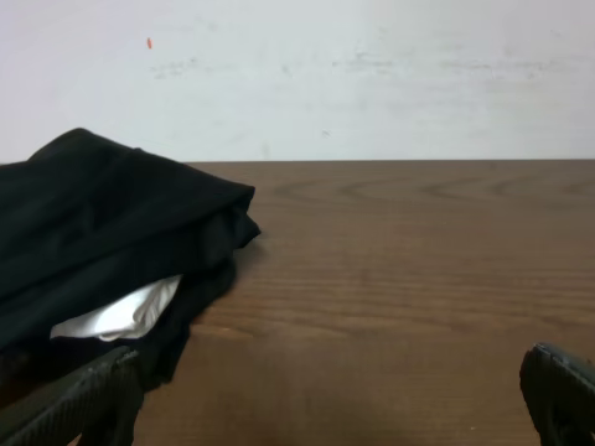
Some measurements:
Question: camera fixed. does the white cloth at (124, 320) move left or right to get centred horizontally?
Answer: right

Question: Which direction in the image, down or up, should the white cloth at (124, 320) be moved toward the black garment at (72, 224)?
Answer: up

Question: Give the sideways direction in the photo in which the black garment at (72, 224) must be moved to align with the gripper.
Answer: right

